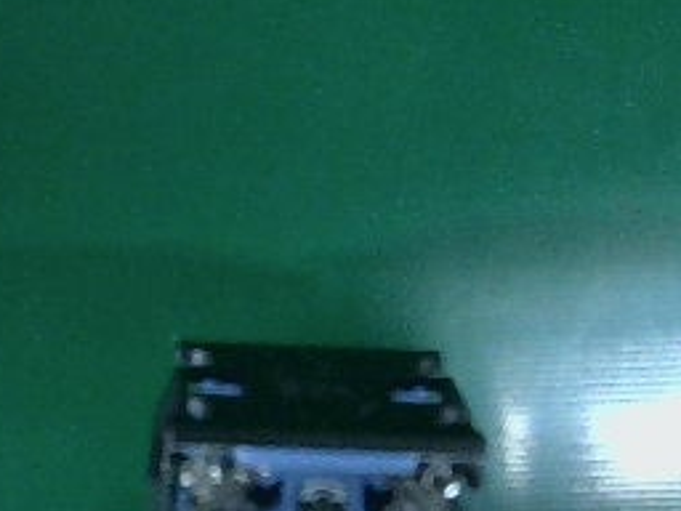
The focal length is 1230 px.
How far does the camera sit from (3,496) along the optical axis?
0.166m

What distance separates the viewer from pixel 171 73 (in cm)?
16.2

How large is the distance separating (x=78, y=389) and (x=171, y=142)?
36mm

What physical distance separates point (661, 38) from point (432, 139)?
0.113 feet

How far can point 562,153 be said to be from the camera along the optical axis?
0.171 meters

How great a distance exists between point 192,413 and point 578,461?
0.065 metres

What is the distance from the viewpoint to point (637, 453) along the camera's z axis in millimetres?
178

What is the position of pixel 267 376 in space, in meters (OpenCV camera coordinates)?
(-0.009, 0.014, 0.149)

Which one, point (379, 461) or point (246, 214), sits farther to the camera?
point (246, 214)

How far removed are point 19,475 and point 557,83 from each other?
9.0 cm

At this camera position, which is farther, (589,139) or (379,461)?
(589,139)

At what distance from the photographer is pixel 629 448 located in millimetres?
178

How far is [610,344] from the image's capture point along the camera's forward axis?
0.176 m

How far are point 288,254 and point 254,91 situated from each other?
2.3cm

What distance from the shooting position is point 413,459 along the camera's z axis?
0.133m

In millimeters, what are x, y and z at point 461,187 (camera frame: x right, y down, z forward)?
(16, -9, 170)

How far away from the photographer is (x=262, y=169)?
0.543 ft

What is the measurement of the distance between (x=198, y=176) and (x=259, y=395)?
0.036 meters

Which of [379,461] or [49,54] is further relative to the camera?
[49,54]

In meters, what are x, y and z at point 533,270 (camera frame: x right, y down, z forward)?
(0.026, 0.002, 0.173)

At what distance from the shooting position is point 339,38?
0.165 meters
